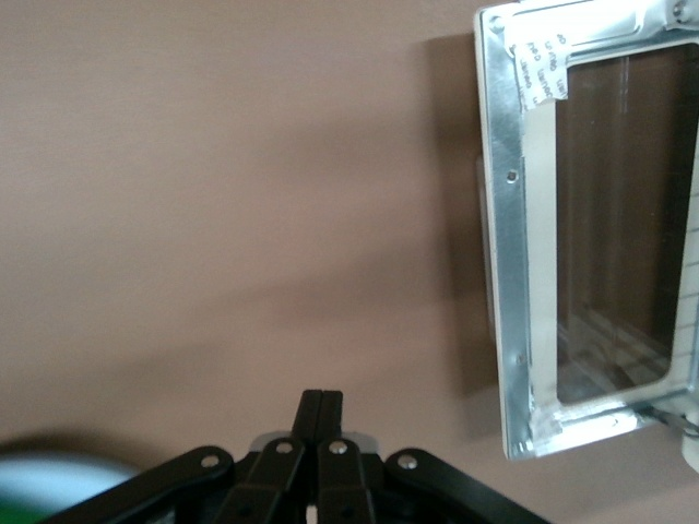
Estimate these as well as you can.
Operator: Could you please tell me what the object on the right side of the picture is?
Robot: A metal-framed panel with a see-through window
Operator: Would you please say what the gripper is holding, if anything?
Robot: Nothing
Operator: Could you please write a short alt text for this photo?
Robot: A black gripper points toward a plain beige-brown surface, with a metal-framed clear panel at the upper right.
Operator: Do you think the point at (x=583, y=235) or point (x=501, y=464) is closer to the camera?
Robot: the point at (x=583, y=235)
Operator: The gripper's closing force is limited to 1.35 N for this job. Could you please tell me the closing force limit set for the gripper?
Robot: 1.35 N
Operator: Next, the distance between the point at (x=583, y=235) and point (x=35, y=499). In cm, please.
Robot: around 40.4 cm
